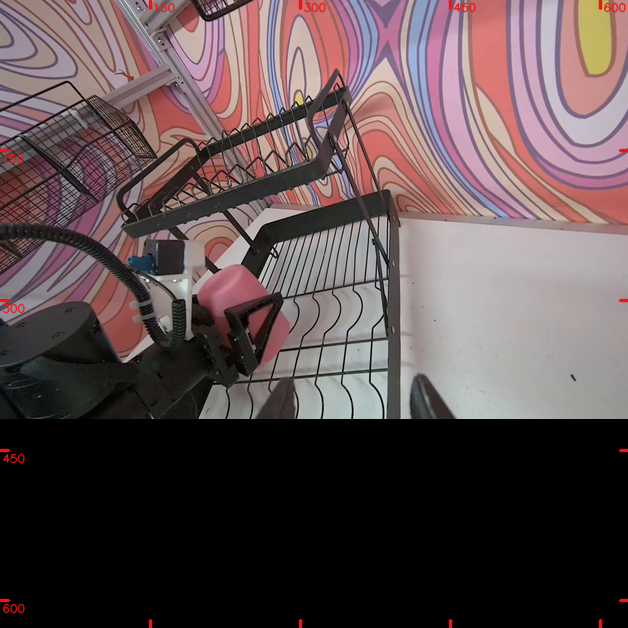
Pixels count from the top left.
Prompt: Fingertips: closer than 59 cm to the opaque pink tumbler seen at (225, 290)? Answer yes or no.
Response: Yes.

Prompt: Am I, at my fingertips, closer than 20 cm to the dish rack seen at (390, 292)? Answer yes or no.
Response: No.

